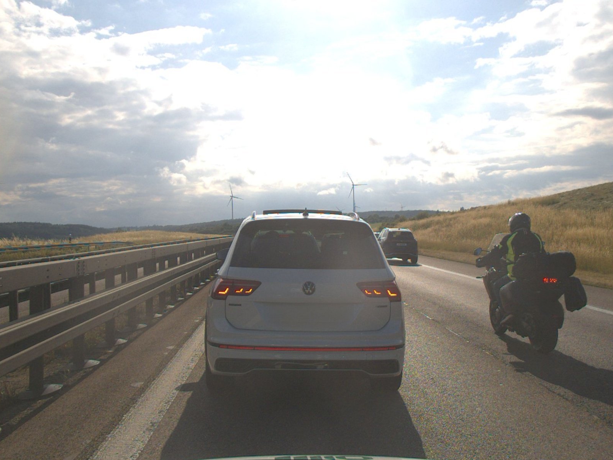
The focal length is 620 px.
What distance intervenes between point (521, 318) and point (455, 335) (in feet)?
4.05

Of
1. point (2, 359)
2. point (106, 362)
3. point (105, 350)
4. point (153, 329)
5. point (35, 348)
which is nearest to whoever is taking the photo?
point (2, 359)

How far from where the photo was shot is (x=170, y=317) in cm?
1112

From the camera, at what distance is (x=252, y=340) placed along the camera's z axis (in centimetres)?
530

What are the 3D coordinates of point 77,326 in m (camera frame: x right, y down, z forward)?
(-2.28, 0.92, 6.13)

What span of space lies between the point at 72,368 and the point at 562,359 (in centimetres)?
575

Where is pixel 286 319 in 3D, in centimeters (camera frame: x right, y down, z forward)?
(-17, 71, 519)

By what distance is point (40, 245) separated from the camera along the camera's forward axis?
40.8 m

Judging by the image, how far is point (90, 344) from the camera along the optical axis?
8614mm

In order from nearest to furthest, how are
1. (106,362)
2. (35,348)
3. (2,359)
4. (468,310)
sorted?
(2,359)
(35,348)
(106,362)
(468,310)

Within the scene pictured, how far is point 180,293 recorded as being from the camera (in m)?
16.4

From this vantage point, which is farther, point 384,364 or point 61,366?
point 61,366

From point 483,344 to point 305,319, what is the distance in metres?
3.99

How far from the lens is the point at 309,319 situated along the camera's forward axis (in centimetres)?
525

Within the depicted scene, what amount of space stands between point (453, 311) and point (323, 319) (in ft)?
22.6

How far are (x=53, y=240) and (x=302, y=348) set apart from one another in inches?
1736

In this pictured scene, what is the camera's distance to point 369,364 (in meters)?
4.94

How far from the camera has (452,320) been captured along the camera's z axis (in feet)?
35.0

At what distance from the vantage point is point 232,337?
5.38 meters

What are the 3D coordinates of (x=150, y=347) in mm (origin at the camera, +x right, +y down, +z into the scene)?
(-2054, 1472, 8091)

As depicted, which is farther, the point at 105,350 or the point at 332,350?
the point at 105,350

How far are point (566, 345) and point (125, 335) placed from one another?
20.9 feet

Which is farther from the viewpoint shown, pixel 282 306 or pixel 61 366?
pixel 61 366
